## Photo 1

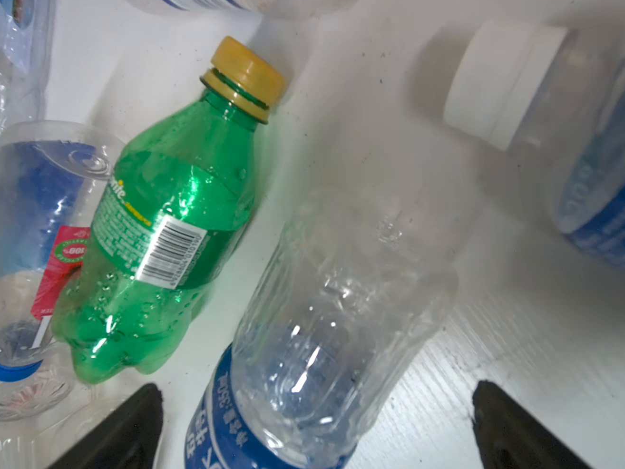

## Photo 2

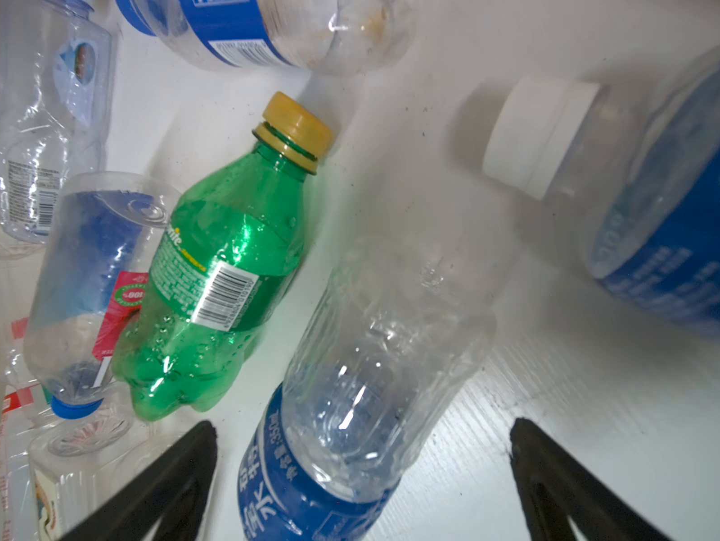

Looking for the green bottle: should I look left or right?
Left.
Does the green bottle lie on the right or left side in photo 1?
Left.
